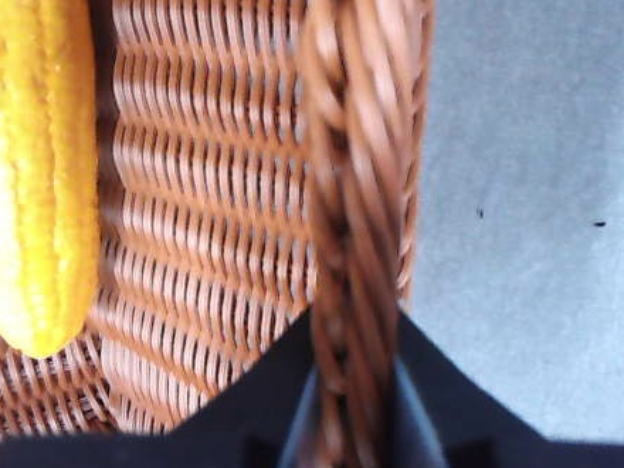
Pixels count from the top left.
Between the basket at x=351, y=108 and the corn at x=16, y=122, which is further from where the shot was taken?
Options: the corn | the basket
Answer: the corn
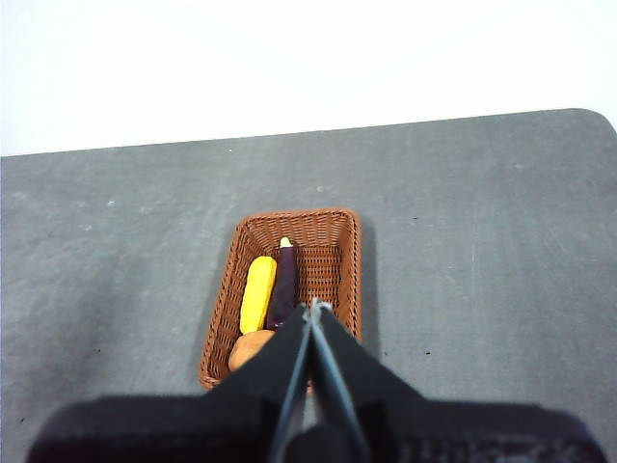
Between the yellow corn cob at x=256, y=294 and the point at x=257, y=244, which is further from where the shot was taken?
Options: the point at x=257, y=244 | the yellow corn cob at x=256, y=294
Answer: the point at x=257, y=244
